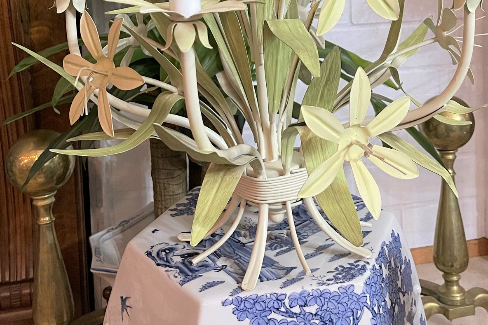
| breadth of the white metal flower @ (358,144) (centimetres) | 13 |
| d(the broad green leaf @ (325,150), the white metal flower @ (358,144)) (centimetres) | 9 |
